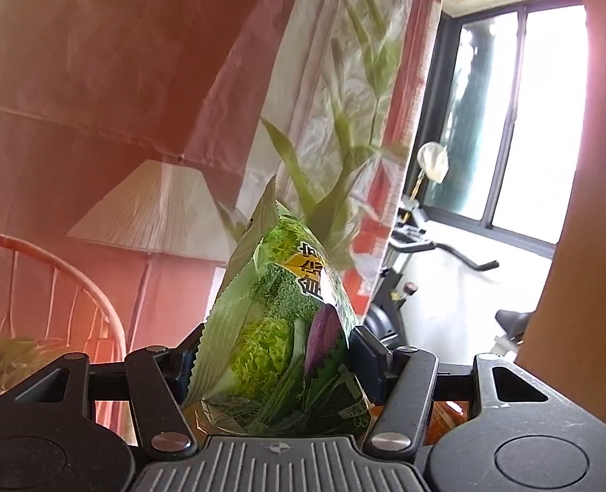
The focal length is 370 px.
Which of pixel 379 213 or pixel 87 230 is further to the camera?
pixel 379 213

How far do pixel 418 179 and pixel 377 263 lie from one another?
135.2 centimetres

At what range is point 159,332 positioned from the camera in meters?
0.51

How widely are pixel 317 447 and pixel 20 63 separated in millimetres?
458

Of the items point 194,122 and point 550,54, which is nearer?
point 194,122

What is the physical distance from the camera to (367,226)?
72.3 cm

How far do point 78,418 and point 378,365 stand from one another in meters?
0.08

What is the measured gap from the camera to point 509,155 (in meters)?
1.53

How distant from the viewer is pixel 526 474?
4.7 cm

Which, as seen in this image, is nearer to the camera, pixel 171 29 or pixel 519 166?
pixel 171 29

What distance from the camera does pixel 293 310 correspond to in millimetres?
118

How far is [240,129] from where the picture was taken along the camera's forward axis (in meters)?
0.50

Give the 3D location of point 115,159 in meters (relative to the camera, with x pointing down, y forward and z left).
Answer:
(-0.104, 0.400, 0.224)

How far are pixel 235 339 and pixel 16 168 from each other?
38.4 centimetres

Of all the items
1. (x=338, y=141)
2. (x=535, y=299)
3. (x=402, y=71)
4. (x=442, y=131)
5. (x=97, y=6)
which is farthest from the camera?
(x=442, y=131)

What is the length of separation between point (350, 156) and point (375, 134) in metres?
0.08

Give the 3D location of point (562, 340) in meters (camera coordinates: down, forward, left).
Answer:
(0.164, 0.524, -0.457)

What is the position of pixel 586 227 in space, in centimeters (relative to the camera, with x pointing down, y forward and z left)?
(-3.1, 51.8, -50.1)

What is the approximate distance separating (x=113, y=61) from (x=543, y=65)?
183.2cm

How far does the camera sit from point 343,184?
25.62 inches

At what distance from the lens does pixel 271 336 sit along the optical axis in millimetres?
115

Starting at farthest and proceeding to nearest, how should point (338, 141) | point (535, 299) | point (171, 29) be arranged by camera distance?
point (535, 299)
point (338, 141)
point (171, 29)

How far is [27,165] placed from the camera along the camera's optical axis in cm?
33.2
